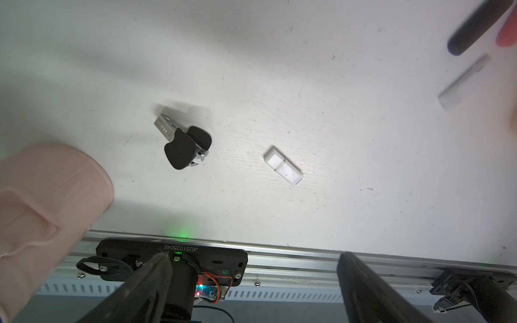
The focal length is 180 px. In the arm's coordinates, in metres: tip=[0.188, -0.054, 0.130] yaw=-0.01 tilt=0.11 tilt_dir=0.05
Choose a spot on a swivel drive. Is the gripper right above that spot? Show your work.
Swivel drive: at (289, 172)
Where the gripper would land: (244, 155)
Error right in the image ≈ 0.050 m
Error up in the image ≈ -0.018 m
Image right, in the arm's axes = (cos(yaw), sin(yaw)) = (cos(-0.01), sin(-0.01)) = (1.000, -0.010)
Image up, in the arm's axes = (-sin(yaw), cos(yaw)) = (0.010, 1.000)
Move = error right × image right + error up × image up = 0.050 × (1.000, -0.010) + (-0.018) × (0.010, 1.000) = (0.050, -0.018) m
Target = tip + move = (0.188, -0.054) + (0.050, -0.018) = (0.238, -0.072) m
Length of the move = √(0.050² + (-0.018)²) = 0.053 m
Lined up (within 0.02 m)? 0.053 ≥ 0.02, so no
